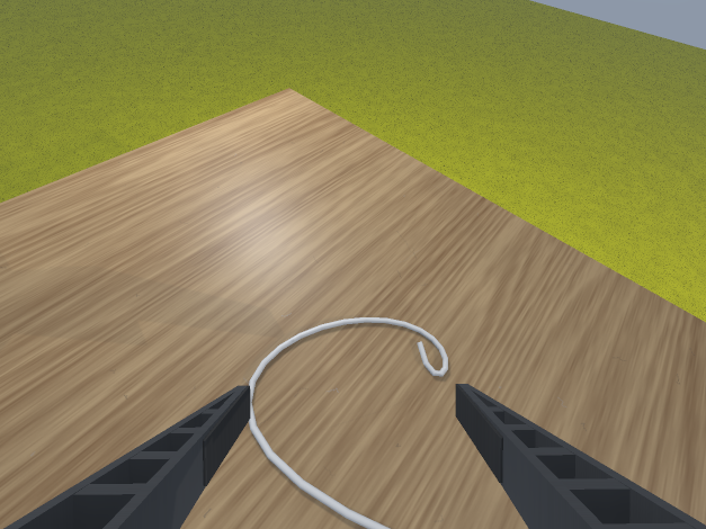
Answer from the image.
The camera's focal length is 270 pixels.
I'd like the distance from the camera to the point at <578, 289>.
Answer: about 24.9 centimetres
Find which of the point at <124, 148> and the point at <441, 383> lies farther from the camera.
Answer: the point at <124, 148>
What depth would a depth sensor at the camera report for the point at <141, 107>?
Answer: about 144.6 centimetres
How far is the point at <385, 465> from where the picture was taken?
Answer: about 16.9 centimetres
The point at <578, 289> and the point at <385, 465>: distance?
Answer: about 22.8 centimetres
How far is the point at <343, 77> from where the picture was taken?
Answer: about 177.8 centimetres
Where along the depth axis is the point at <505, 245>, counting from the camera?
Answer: about 27.3 centimetres
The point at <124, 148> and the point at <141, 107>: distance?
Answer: about 35.6 centimetres
